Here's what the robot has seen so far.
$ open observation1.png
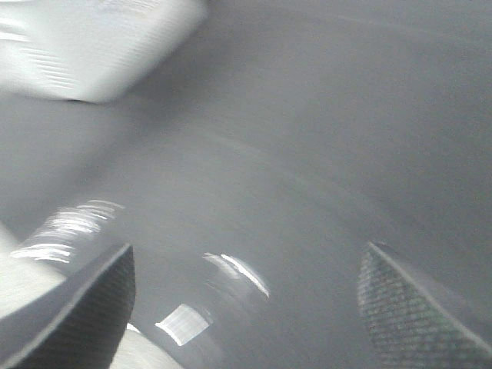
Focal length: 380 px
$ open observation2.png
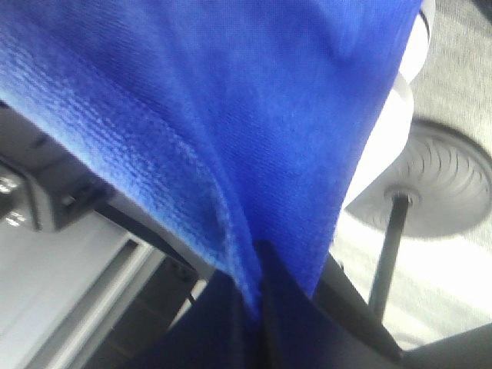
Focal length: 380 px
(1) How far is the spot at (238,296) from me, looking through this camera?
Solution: 3.4 in.
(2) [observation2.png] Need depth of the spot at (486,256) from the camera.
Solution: 46.0 in.
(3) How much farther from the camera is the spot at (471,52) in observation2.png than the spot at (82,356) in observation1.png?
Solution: 26.9 in.
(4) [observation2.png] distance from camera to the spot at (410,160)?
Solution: 38.9 in.
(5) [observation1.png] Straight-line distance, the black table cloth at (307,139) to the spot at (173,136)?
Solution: 7.2 in.
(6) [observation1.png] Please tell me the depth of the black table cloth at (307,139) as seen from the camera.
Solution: 18.8 in.
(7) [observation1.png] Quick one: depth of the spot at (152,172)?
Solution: 19.3 in.
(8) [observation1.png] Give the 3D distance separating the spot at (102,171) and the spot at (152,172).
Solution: 2.9 in.
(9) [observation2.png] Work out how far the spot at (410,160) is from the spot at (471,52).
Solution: 12.0 in.
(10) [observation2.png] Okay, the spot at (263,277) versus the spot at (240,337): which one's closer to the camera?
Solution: The spot at (240,337).
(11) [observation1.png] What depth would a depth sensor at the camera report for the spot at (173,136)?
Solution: 20.7 in.
